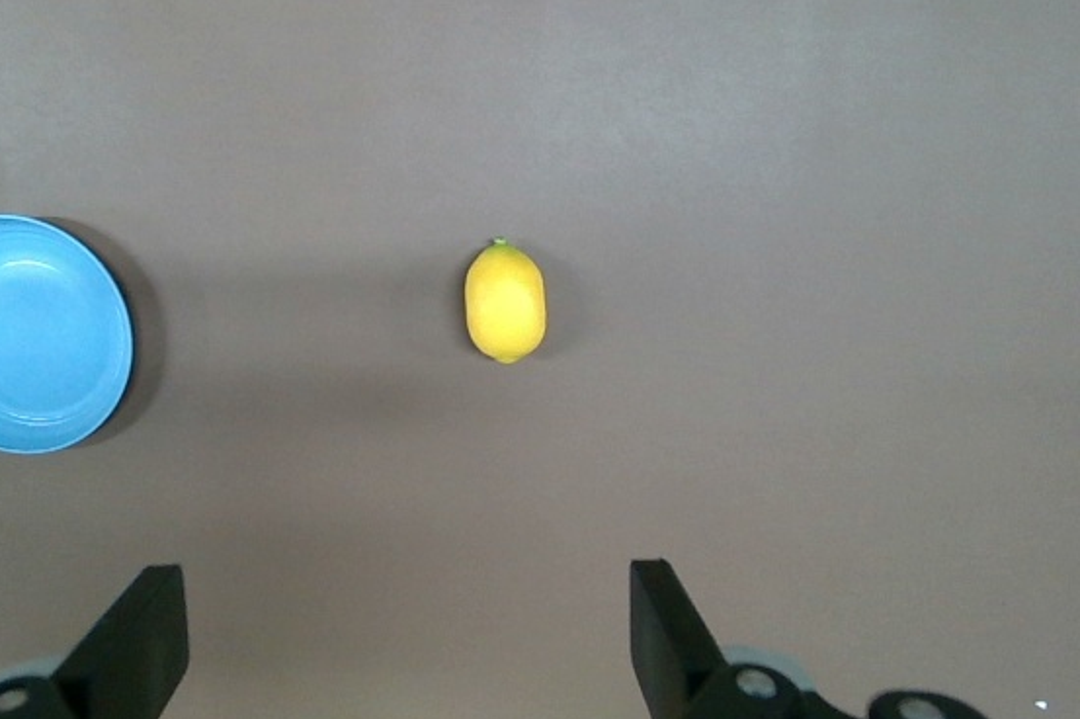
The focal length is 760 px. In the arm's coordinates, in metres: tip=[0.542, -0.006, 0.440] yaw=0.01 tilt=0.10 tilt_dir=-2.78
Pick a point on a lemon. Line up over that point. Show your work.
Lemon: pixel (504, 294)
Spot straight below the gripper: (487, 298)
Gap right in the image ≈ 0.012 m
Gap up in the image ≈ 0.004 m
Image right, in the arm's axes = (cos(yaw), sin(yaw)) = (cos(0.01), sin(0.01)) = (1.000, 0.010)
Image up, in the arm's axes = (-sin(yaw), cos(yaw)) = (-0.010, 1.000)
Move = gap right * image right + gap up * image up = 0.012 * (1.000, 0.010) + 0.004 * (-0.010, 1.000) = (0.012, 0.004) m
Target = tip + move = (0.542, -0.006) + (0.012, 0.004) = (0.554, -0.002) m
Distance to move = sqrt(0.012^2 + 0.004^2) = 0.013 m
Already lined up (within 0.02 m)? 0.013 < 0.02, so yes
